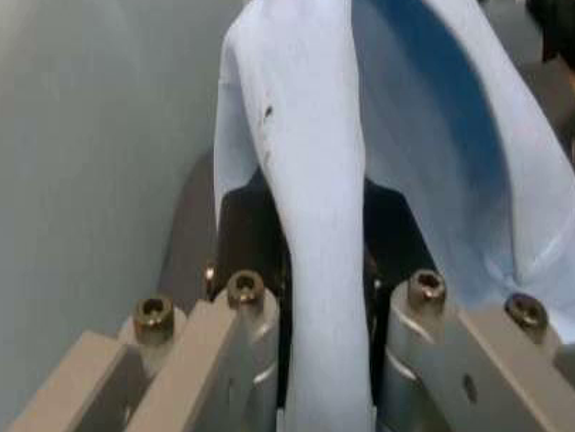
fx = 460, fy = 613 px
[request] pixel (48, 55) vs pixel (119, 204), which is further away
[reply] pixel (119, 204)
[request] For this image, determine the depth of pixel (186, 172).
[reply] 32.3 in
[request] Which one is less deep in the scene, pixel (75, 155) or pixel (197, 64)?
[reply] pixel (75, 155)
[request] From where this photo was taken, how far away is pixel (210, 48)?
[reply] 28.0 in
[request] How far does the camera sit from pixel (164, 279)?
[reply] 28.9 in
